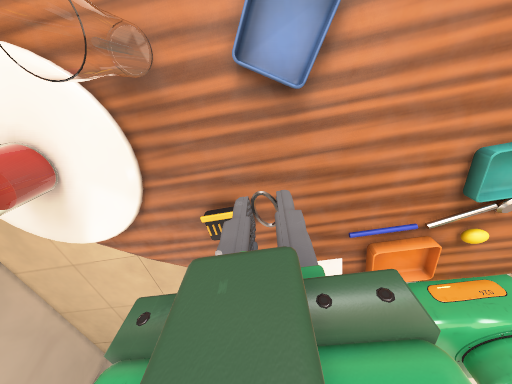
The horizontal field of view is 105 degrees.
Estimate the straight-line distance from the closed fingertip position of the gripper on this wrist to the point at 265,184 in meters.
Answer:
0.244

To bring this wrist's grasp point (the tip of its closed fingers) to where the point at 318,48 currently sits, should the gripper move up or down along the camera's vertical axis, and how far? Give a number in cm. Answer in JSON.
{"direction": "up", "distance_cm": 20.3}

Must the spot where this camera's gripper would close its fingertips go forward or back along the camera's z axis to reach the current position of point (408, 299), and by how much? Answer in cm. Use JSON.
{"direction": "back", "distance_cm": 10.1}

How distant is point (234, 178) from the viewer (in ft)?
1.296

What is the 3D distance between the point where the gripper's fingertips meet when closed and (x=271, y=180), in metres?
0.241

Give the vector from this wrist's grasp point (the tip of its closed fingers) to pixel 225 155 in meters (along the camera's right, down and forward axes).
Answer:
(-0.065, -0.082, 0.215)

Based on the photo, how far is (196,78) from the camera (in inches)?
12.36

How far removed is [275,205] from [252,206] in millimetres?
18

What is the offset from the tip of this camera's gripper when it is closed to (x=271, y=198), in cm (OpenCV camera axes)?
(0.4, -0.8, -0.9)

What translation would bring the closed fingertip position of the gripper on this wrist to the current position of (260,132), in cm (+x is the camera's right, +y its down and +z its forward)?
(0.1, -11.8, 19.3)

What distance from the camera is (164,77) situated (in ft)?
1.032

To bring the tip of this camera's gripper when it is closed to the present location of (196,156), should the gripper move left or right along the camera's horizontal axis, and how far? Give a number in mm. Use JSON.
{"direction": "left", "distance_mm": 120}

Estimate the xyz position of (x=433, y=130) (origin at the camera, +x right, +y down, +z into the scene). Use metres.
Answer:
(0.306, -0.106, 0.341)

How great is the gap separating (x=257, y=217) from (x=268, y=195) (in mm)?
22

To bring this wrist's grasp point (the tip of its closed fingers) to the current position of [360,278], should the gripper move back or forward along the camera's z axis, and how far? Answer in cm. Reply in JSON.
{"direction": "back", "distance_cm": 9.3}

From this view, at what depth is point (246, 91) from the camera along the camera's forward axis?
321 millimetres

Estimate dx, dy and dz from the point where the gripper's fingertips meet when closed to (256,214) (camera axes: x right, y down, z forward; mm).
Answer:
(-7, 5, -1)

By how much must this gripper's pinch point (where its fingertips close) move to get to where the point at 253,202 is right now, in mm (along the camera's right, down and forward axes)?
(-9, -5, -7)

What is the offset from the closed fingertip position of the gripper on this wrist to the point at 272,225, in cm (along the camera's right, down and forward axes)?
(0.6, 1.4, 0.3)

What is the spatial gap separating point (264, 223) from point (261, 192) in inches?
1.12
